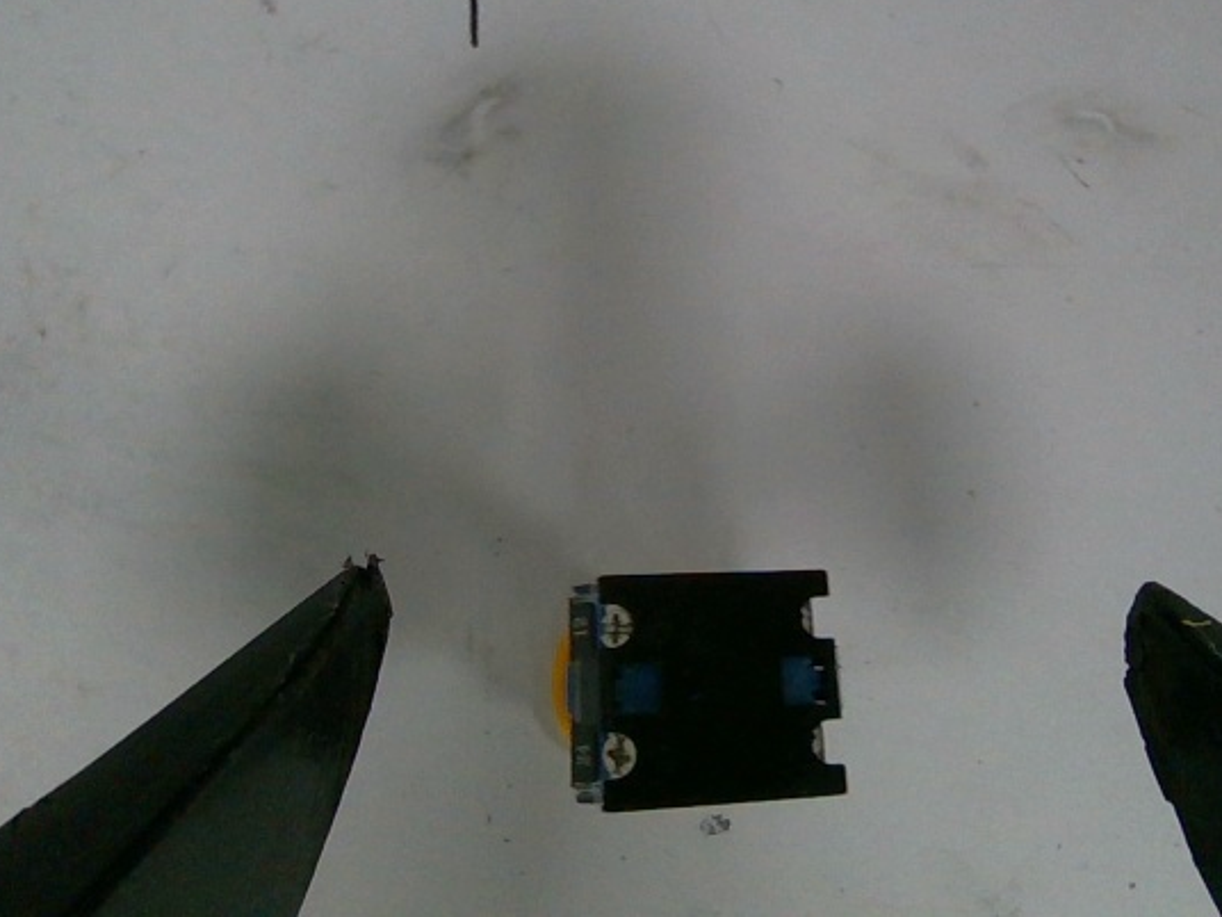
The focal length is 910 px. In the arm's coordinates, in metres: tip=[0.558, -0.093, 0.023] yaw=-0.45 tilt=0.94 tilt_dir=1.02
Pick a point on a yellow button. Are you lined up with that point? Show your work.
Yellow button: at (707, 692)
Where the gripper would land if lowered vertically: (705, 604)
Offset right in the picture: about 0.001 m
Offset up in the picture: about -0.011 m
Picture right, in the arm's axes = (cos(yaw), sin(yaw)) = (cos(-0.45), sin(-0.45)) = (0.900, -0.435)
Picture up, in the arm's axes = (-sin(yaw), cos(yaw)) = (0.435, 0.900)
Move = offset right * picture right + offset up * picture up = 0.001 * (0.900, -0.435) + (-0.011) * (0.435, 0.900) = (-0.004, -0.010) m
New position = tip + move = (0.558, -0.093) + (-0.004, -0.010) = (0.554, -0.103) m
Distance to move = sqrt((-0.004)^2 + (-0.010)^2) = 0.011 m
Lined up (within 0.02 m)? 0.011 < 0.02, so yes
